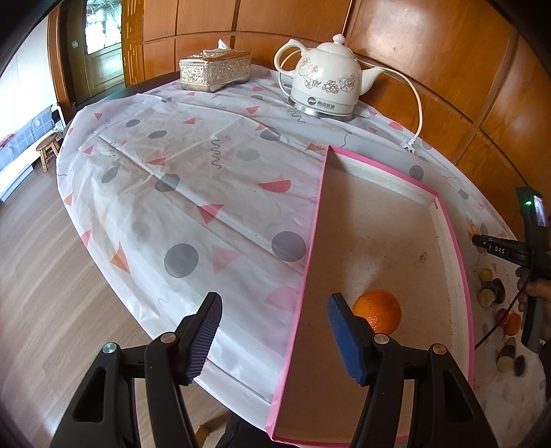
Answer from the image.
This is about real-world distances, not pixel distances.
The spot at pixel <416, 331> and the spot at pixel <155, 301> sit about 24 cm from each other.
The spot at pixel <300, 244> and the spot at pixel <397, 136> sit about 42 cm from each other.
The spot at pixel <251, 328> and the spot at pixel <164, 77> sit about 81 cm from each other.
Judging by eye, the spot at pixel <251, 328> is 14 cm from the camera.
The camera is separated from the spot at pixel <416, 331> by 15 cm.
